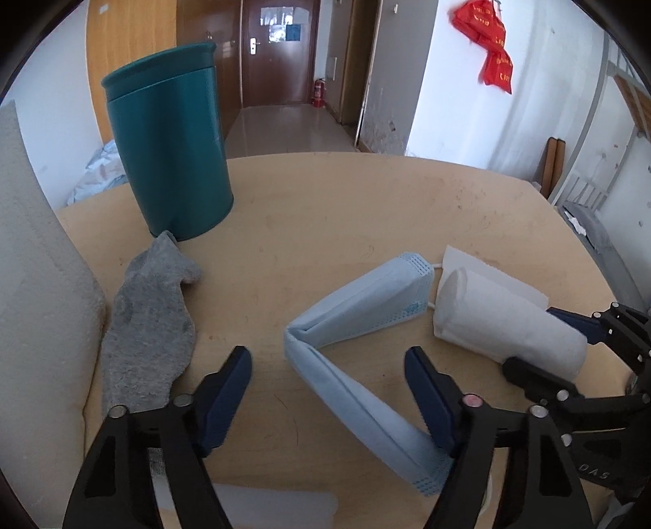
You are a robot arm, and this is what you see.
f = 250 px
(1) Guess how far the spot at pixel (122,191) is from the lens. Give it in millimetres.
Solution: 221 millimetres
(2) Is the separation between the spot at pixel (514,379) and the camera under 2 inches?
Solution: no
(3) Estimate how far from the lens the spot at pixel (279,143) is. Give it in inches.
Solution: 78.8 inches
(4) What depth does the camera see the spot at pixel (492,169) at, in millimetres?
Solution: 1469 millimetres
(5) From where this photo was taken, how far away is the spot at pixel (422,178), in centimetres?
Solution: 26.3 centimetres
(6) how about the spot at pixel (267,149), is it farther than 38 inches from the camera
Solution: yes
